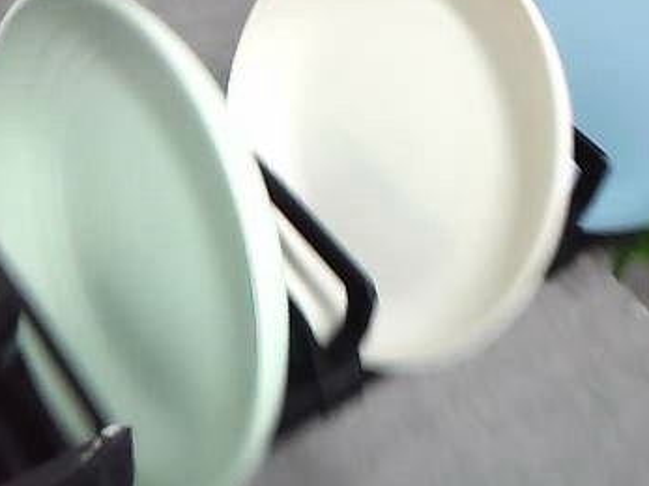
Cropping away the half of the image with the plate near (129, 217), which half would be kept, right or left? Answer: Right.
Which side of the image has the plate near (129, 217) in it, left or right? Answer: Left.
